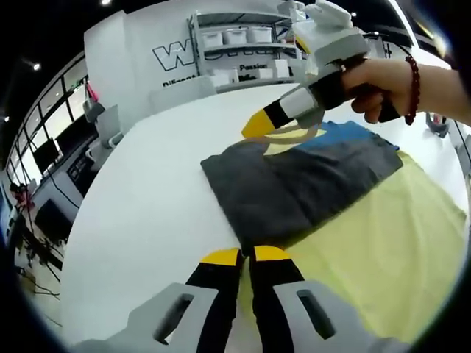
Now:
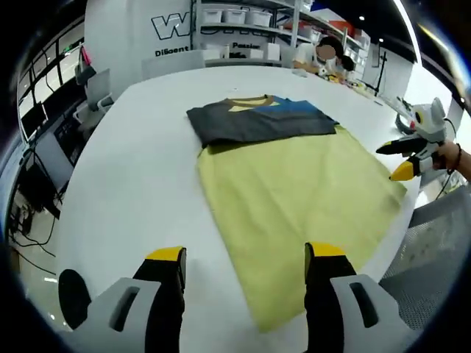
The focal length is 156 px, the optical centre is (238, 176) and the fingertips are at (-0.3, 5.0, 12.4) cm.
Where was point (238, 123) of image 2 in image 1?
[289, 181]
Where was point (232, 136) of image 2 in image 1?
[290, 216]
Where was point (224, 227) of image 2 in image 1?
out of view
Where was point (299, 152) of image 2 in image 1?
[384, 220]
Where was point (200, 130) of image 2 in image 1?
[228, 203]
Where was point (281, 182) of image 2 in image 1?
[374, 287]
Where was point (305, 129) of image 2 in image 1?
[375, 170]
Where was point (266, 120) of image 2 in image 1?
[324, 165]
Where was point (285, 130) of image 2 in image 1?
[356, 179]
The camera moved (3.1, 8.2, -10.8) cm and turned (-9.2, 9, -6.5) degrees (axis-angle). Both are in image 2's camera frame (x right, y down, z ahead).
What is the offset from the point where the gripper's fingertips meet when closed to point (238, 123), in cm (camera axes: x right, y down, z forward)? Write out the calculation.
Match in image 1: (289, 181)
Lens distortion: too large to triangulate
Depth ≈ 28.6 cm
Right of the camera ≈ -0.2 cm
Down from the camera ≈ -10.1 cm
Offset = (right, down, depth) − fingertips = (-0.2, -10.1, 28.6) − (-0.3, 5.0, 12.4) = (0.1, -15.1, 16.2) cm
Would closing now pinch that exact spot? no
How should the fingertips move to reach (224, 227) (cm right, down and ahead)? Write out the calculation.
Match in image 1: out of view, so can't triangulate
Depth ≈ 15.6 cm
Right of the camera ≈ -1.5 cm
Down from the camera ≈ 5.4 cm
Offset = (right, down, depth) − fingertips = (-1.5, 5.4, 15.6) − (-0.3, 5.0, 12.4) = (-1.2, 0.4, 3.2) cm
Would closing now pinch that exact spot? no
